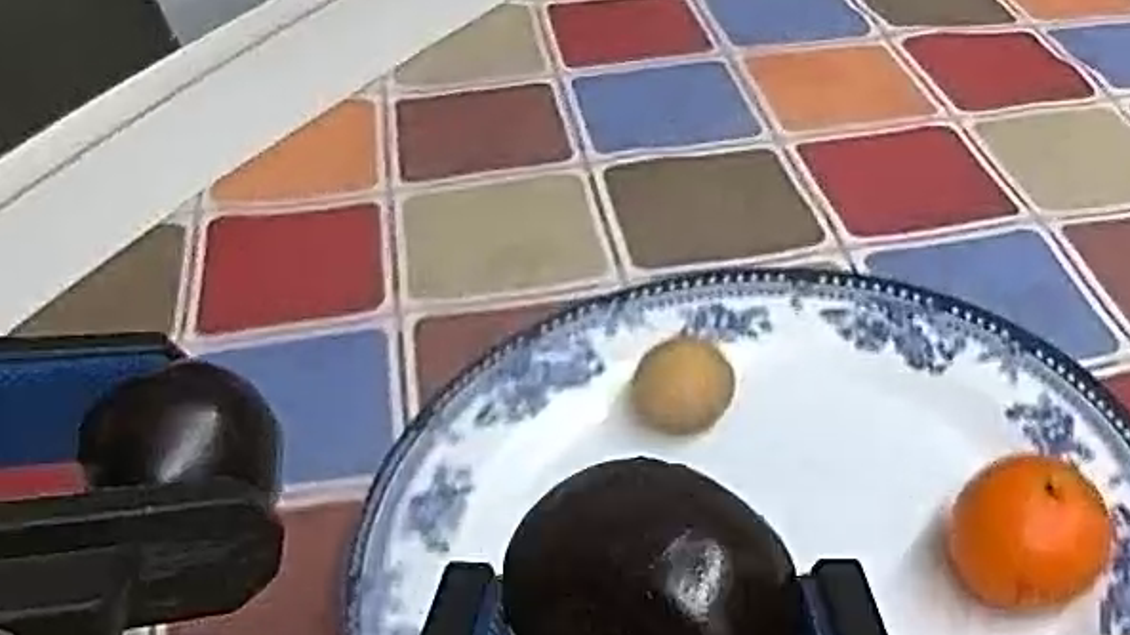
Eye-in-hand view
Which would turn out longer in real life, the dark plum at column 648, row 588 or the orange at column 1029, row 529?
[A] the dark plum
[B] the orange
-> B
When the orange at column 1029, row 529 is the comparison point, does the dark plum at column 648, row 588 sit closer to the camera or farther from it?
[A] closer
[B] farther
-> A
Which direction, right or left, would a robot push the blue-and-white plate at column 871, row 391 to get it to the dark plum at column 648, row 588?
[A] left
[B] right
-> A
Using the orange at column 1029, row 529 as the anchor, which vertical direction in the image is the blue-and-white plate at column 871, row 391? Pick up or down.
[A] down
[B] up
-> B
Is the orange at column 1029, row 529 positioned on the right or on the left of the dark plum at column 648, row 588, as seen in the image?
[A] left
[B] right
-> B
